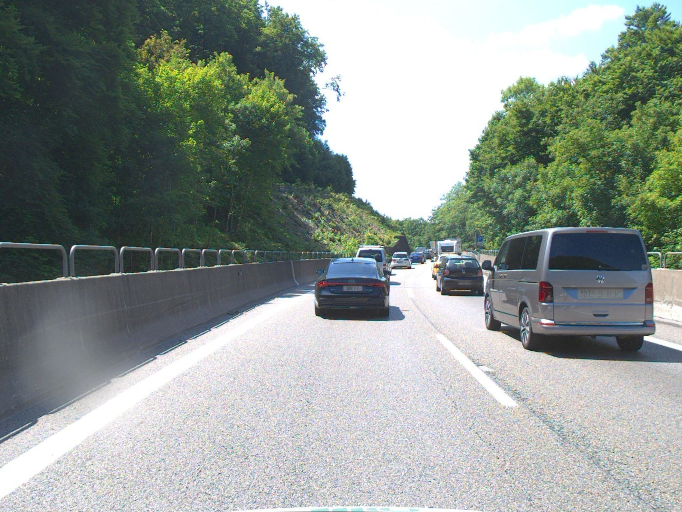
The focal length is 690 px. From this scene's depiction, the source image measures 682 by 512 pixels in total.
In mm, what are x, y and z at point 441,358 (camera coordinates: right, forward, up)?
(1476, 10105, -1427)

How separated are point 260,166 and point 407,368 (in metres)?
69.1

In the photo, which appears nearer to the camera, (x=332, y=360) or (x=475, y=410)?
(x=475, y=410)

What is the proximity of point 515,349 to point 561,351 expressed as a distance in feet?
2.26

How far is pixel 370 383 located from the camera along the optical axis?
8097mm

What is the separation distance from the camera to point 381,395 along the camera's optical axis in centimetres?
737

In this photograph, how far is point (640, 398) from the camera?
7.40 meters

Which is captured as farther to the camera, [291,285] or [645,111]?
[645,111]

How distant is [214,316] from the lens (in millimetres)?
15474

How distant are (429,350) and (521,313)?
85.9 inches

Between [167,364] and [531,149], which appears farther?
[531,149]

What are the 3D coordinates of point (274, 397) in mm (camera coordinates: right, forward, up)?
(-701, 7241, -1416)

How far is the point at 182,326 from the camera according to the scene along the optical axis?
12.8m

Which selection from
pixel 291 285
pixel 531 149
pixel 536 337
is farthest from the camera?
pixel 531 149

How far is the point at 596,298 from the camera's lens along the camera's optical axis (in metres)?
9.85

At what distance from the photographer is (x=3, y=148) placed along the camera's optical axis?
31180 millimetres

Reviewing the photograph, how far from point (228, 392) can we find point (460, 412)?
98.8 inches

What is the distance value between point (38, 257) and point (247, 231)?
47.7m

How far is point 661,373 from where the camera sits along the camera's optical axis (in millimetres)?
8887

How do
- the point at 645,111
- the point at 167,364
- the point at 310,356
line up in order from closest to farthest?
the point at 167,364
the point at 310,356
the point at 645,111

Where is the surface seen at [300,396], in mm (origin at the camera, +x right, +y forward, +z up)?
(-429, 7244, -1409)

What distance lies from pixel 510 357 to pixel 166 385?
5152mm

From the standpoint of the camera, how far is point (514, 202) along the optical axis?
217 feet
